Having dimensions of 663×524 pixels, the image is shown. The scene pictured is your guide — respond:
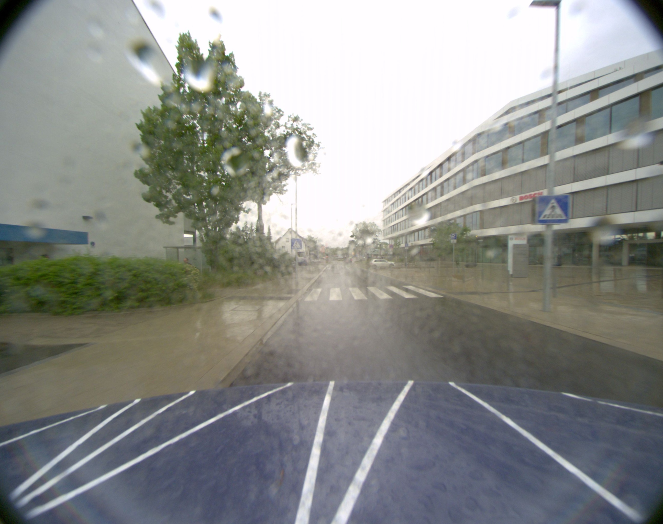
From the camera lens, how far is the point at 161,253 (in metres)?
18.2

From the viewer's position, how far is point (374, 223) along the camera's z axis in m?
79.4

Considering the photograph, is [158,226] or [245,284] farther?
[158,226]

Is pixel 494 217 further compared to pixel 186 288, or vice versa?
pixel 494 217

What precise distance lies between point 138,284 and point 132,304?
637 mm

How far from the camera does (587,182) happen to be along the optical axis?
26.1 meters

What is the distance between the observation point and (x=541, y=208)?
6.00m

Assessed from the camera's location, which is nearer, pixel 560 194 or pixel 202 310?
pixel 202 310

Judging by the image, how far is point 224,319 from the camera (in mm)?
6551

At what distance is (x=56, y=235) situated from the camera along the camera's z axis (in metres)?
9.83

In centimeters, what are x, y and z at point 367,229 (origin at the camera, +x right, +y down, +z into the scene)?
(1148, -1143, 7689)

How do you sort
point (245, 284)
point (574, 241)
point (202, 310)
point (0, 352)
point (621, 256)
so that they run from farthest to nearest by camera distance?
point (574, 241) → point (621, 256) → point (245, 284) → point (202, 310) → point (0, 352)

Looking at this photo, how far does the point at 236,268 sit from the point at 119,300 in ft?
46.0

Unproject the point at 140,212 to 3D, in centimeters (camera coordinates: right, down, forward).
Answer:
(-1334, -361, 1617)

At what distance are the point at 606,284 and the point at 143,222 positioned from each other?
1112 inches

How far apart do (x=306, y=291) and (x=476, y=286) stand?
30.7ft

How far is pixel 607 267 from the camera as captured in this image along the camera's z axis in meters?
25.2

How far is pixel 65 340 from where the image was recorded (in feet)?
15.9

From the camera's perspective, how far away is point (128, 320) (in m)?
6.46

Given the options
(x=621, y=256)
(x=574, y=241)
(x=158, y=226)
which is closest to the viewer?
(x=158, y=226)

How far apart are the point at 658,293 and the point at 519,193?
29.5 meters

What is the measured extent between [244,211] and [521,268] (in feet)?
64.0

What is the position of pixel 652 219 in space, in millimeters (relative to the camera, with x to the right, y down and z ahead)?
(30229, -4257, 21980)
